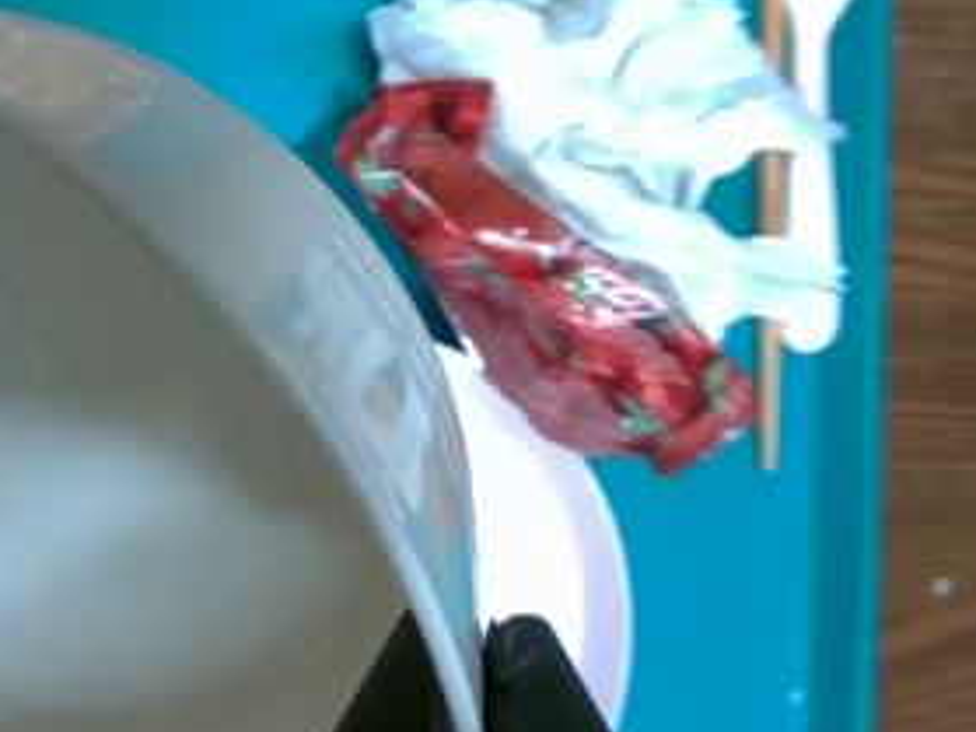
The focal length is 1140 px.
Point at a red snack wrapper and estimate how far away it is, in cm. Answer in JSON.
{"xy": [624, 383], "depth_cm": 28.7}
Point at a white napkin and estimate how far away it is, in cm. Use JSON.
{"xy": [648, 103], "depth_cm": 32.4}
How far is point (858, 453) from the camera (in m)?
0.37
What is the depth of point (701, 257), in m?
0.32
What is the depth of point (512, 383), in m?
0.31
